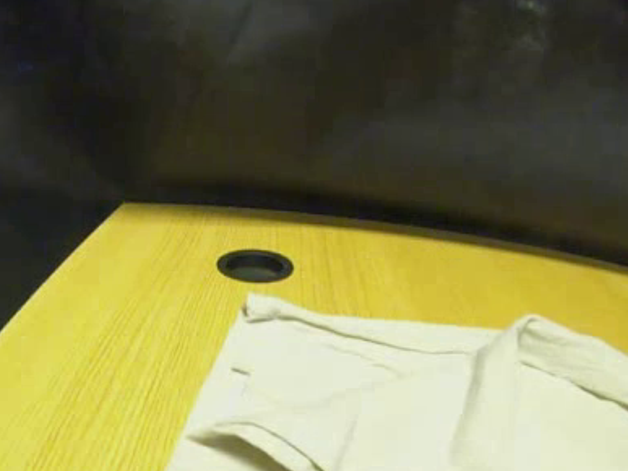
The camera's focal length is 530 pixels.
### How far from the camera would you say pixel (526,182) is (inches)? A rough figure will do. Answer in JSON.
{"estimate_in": 17}

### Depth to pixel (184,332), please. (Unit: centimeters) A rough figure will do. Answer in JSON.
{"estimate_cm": 27}

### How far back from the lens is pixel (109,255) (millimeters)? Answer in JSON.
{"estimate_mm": 352}

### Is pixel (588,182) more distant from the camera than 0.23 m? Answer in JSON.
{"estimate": true}

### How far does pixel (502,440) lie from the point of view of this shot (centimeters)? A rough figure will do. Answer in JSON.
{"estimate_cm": 20}

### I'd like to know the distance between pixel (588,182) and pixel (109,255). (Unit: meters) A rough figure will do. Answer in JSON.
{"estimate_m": 0.42}

